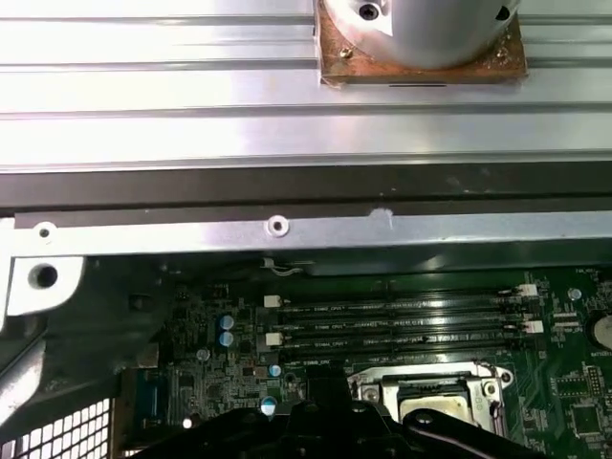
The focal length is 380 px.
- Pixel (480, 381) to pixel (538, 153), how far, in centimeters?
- 17.2 cm
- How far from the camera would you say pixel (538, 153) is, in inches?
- 10.9 in
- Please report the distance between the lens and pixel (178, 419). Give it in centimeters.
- 20.8 cm
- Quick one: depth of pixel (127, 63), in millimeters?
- 278 mm
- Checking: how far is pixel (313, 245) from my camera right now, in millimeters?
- 83 mm
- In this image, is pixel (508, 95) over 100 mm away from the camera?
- yes
